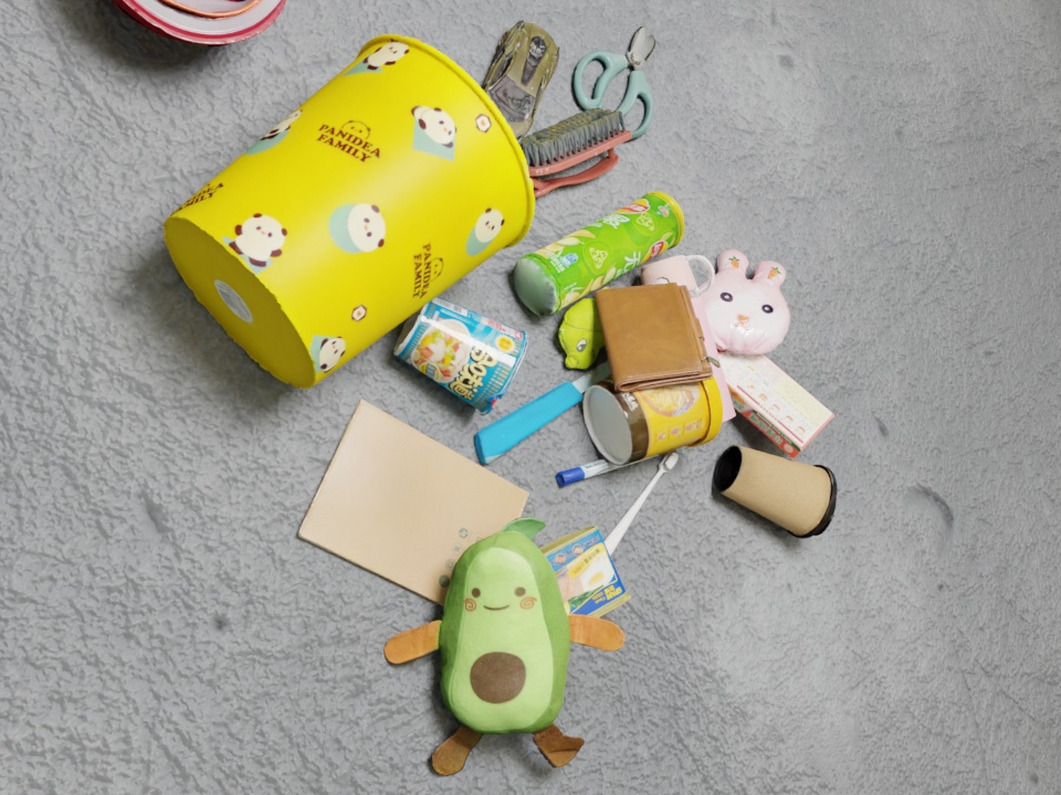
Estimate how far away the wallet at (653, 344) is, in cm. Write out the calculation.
Opposite edges: (643, 285), (664, 386)
Real size across the line of sight ≈ 11.1 cm
Size in the image = √((664 − 643)² + (386 − 285)²) = 103 px
Focal length ≈ 1010 px
Depth = focal length × real size ÷ size in the image = 1010 × 11.1 ÷ 103 = 108.8 cm
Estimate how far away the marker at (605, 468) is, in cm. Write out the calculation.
Opposite edges: (558, 486), (645, 459)
Real size across the line of sight ≈ 10.1 cm
Size in the image = √((645 − 558)² + (486 − 459)²) = 91 px
Depth = focal length × real size ÷ size in the image = 1010 × 10.1 ÷ 91 = 112.1 cm
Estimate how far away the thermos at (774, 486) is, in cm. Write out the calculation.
Opposite edges: (712, 477), (835, 508)
Real size across the line of sight ≈ 15.1 cm
Size in the image = √((835 − 712)² + (508 − 477)²) = 127 px
Depth = focal length × real size ÷ size in the image = 1010 × 15.1 ÷ 127 = 120.1 cm
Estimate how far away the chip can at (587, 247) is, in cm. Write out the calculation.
Opposite edges: (515, 296), (682, 211)
Real size across the line of sight ≈ 21.0 cm
Size in the image = √((682 − 515)² + (296 − 211)²) = 187 px
Depth = focal length × real size ÷ size in the image = 1010 × 21.0 ÷ 187 = 113.4 cm
